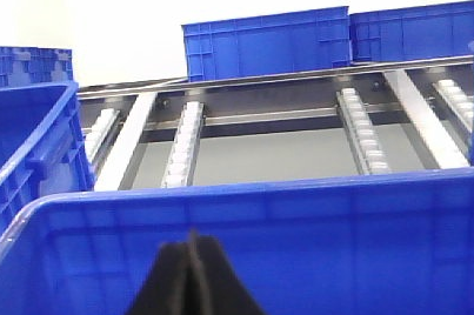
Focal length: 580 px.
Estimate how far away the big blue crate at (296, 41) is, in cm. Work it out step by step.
True size ≈ 42.4 cm
Edge pixels: (185, 54), (348, 35)
Size in the image = √((348 − 185)² + (54 − 35)²) = 164 px
Depth = focal length × true size / size in the image = 580 × 42.4 / 164 = 150.0 cm
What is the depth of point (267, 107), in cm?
117.2
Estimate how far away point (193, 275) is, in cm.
9.6
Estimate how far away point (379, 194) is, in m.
0.477
